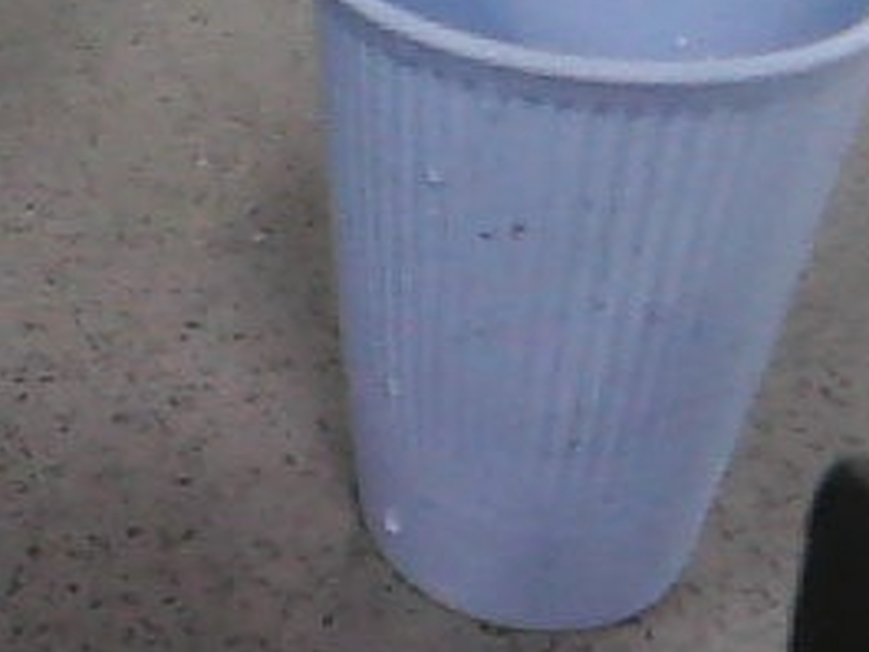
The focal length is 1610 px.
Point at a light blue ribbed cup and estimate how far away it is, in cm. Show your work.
Position in the image: (604, 225)
Endpoints: (326, 128), (785, 311)
Size in pixels = √((785 − 326)² + (311 − 128)²) = 494 px
Real size ≈ 6.7 cm
Depth = focal length × real size ÷ size in pixels = 1610 × 6.7 ÷ 494 = 21.8 cm
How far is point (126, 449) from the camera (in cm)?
29.0
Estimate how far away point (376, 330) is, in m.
0.234
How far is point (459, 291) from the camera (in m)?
0.213
